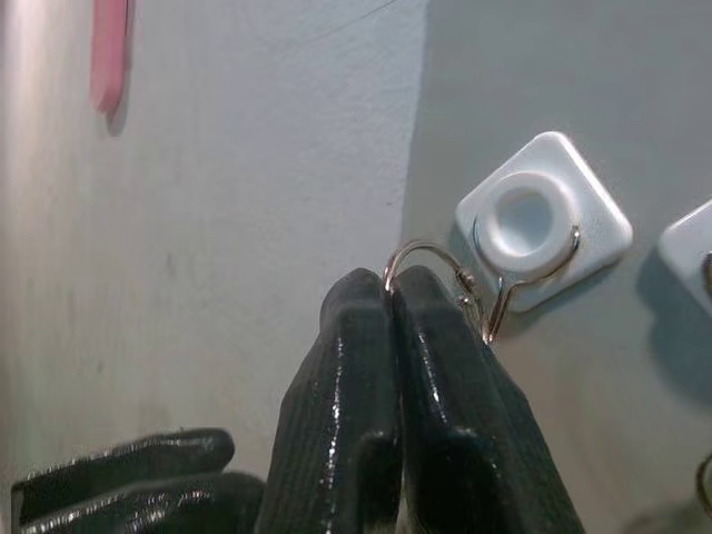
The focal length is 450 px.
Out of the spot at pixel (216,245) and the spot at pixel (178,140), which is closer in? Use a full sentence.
Of the two, the spot at pixel (216,245) and the spot at pixel (178,140), the one nearest the camera is the spot at pixel (216,245).

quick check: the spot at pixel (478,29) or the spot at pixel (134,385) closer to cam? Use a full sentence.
Checking the spot at pixel (478,29) against the spot at pixel (134,385), the one with less depth is the spot at pixel (478,29).

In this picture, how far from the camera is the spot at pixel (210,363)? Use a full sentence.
The estimated depth of the spot at pixel (210,363) from the camera is 27.3cm.

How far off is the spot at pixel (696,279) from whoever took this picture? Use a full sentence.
The distance between the lens and the spot at pixel (696,279) is 8.6cm.

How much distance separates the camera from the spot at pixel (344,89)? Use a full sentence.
The spot at pixel (344,89) sits 17.9cm from the camera.

